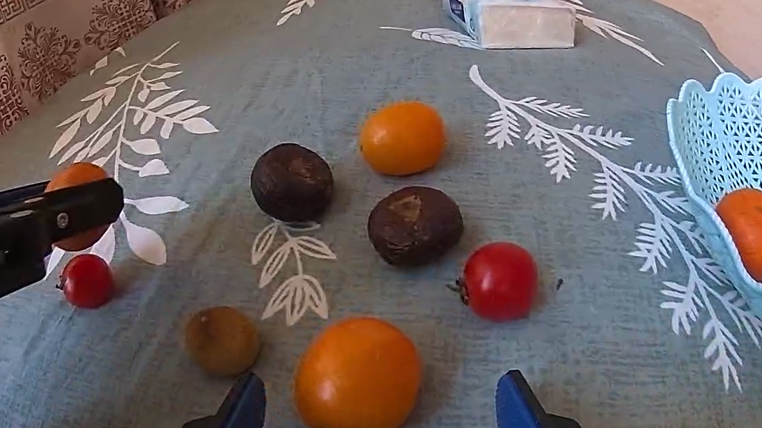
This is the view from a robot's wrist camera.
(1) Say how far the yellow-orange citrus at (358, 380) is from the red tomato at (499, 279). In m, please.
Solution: 0.06
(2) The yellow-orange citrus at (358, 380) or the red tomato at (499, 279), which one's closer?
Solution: yellow-orange citrus
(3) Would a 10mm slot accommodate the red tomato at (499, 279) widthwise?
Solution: Nope
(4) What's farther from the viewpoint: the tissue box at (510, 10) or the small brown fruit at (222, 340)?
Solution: tissue box
